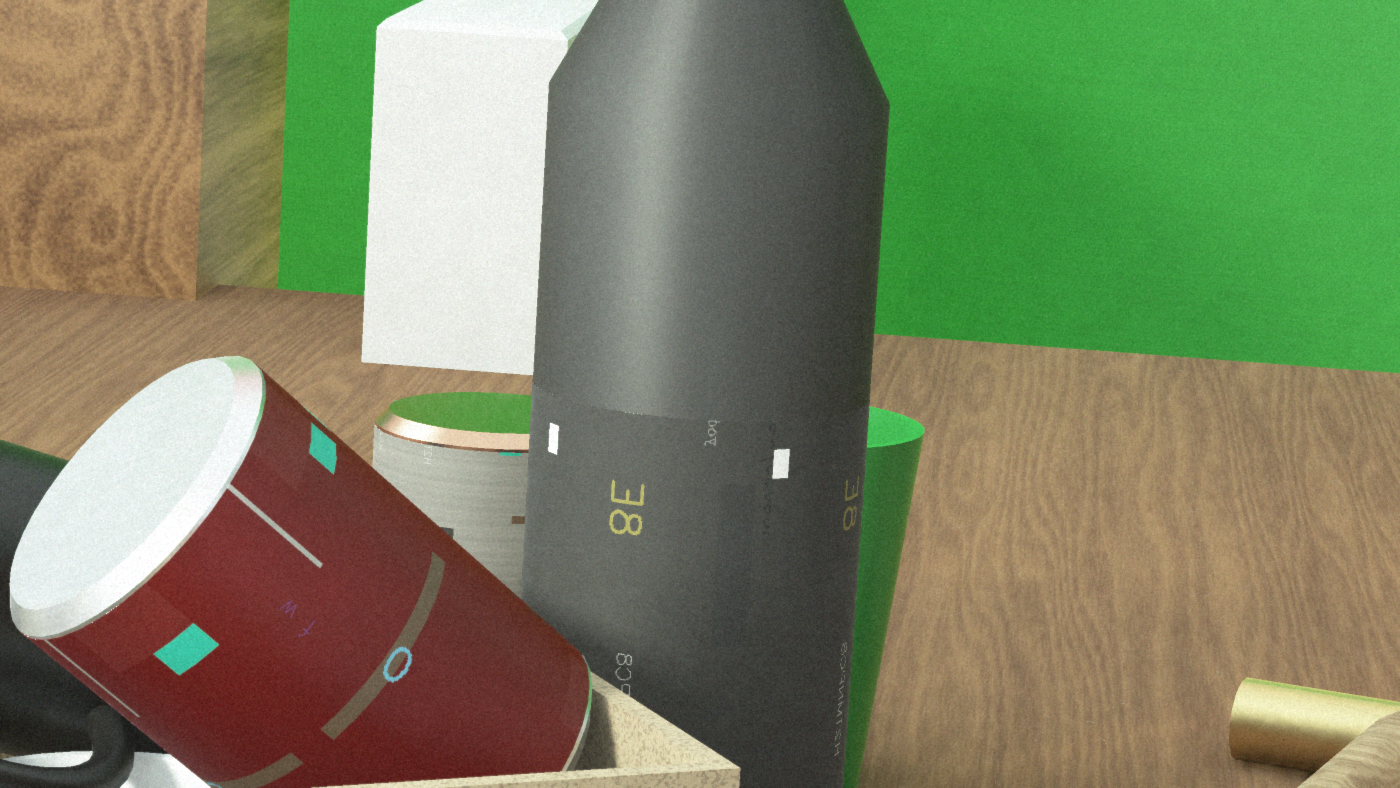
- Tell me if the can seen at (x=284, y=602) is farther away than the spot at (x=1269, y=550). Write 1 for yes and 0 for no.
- 0
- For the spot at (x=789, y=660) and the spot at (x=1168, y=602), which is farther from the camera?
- The spot at (x=1168, y=602).
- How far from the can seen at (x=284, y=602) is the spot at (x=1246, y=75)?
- 2.42 m.
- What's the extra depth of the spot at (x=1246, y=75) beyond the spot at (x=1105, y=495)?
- 1.44 m.
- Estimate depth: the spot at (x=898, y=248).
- 3.29 m.
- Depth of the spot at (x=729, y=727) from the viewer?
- 1.03 m.
